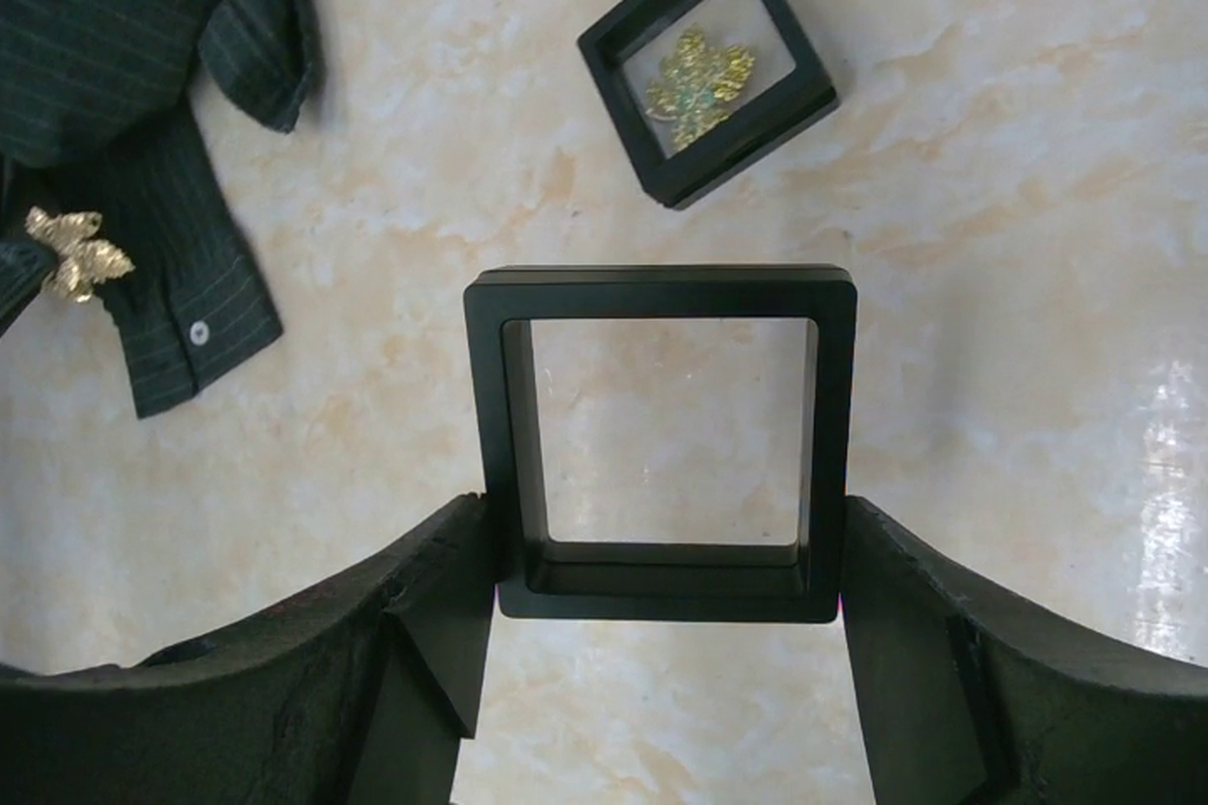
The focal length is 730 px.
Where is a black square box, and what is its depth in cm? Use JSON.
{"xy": [569, 579], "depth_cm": 14.7}
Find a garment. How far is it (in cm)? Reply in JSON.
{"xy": [86, 62], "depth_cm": 31.7}
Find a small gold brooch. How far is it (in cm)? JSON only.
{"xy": [96, 260], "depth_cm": 32.5}
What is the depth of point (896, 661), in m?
0.102
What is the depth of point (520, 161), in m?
0.295
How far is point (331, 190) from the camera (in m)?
0.336
